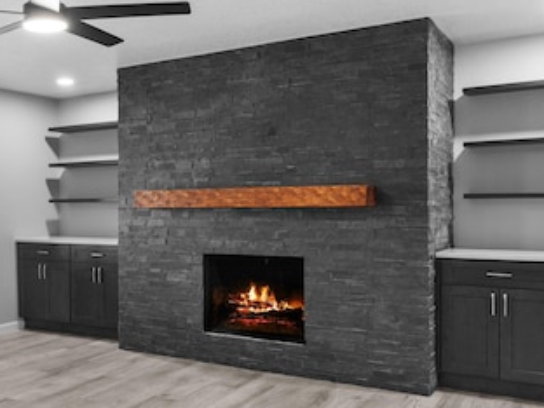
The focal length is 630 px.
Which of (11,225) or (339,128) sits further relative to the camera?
(11,225)

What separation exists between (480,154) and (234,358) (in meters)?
2.37

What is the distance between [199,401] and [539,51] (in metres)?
3.37

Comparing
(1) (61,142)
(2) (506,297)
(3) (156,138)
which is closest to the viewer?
(2) (506,297)

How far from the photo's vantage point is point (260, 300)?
16.9 feet

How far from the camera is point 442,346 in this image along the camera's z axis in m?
4.49

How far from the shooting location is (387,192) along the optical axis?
444 cm

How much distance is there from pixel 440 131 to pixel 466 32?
71cm

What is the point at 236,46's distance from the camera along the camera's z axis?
4831mm

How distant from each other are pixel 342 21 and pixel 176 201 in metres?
1.82

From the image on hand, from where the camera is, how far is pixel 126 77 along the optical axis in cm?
535

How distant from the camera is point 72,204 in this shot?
663cm

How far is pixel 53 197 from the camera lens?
6.63 meters

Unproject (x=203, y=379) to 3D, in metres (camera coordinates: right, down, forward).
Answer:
(-0.50, 1.27, 4.51)

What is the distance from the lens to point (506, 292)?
4.32m

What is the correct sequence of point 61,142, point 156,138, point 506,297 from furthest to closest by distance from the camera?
point 61,142 → point 156,138 → point 506,297

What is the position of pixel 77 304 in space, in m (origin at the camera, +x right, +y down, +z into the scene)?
(-1.86, 0.96, 5.83)

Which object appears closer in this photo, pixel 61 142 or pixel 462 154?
pixel 462 154

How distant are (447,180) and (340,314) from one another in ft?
4.10

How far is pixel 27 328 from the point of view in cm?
615

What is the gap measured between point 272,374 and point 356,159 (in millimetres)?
1685

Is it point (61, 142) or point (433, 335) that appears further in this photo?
point (61, 142)

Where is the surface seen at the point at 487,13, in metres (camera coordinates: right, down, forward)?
(1.32, -1.20, 4.28)
